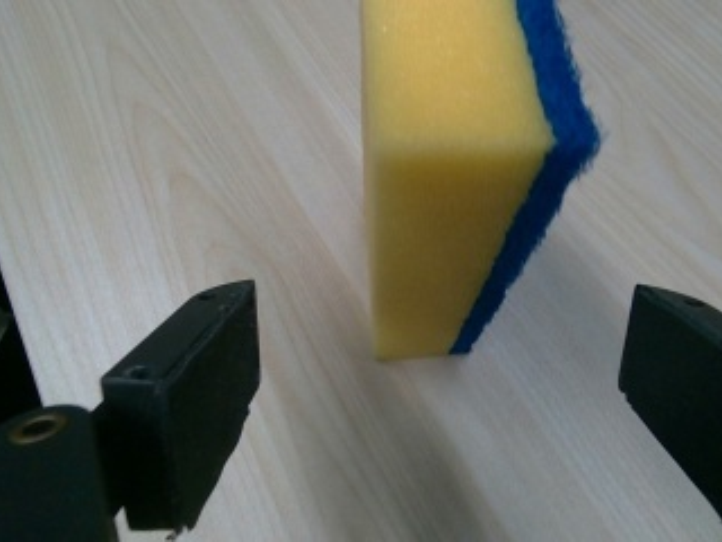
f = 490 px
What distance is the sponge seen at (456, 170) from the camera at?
About 7.4 centimeters.

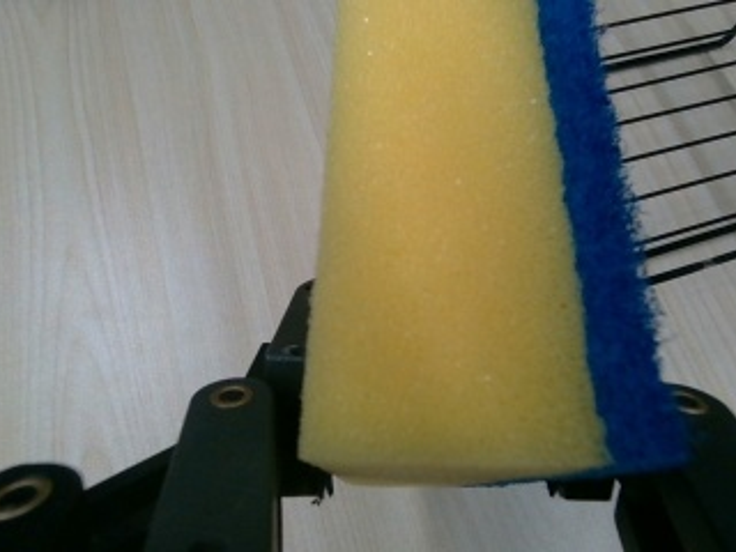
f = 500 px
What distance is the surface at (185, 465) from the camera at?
About 6.2 centimeters.

